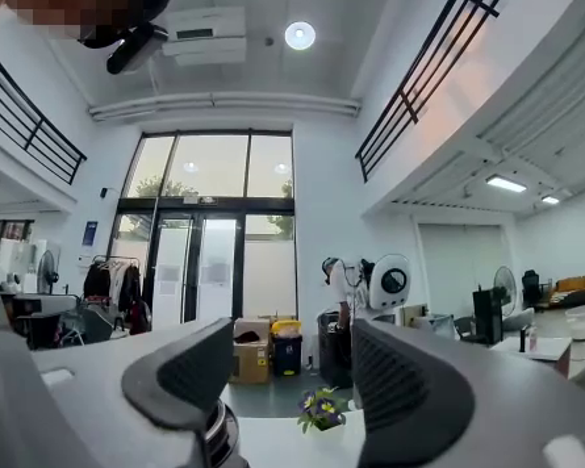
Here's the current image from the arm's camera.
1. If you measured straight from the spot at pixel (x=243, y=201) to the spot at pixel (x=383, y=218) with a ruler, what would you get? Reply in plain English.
I get 264 cm.
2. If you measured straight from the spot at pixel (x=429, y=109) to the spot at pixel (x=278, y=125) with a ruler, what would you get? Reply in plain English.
I get 324 cm.
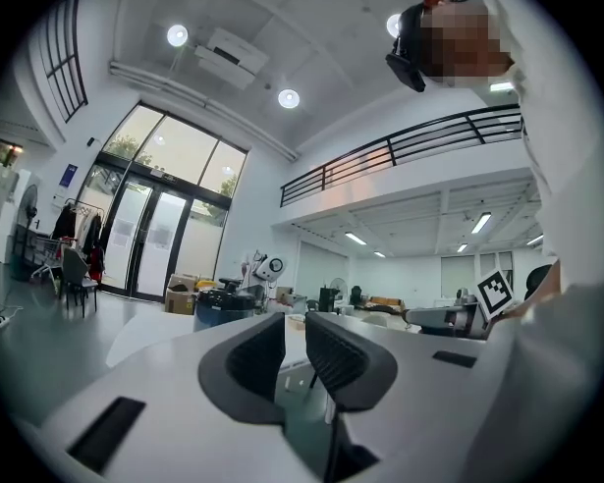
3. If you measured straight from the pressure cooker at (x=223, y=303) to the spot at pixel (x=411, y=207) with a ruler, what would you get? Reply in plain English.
I get 341 cm.
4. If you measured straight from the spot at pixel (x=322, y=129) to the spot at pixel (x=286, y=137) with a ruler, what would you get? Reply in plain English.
I get 155 cm.
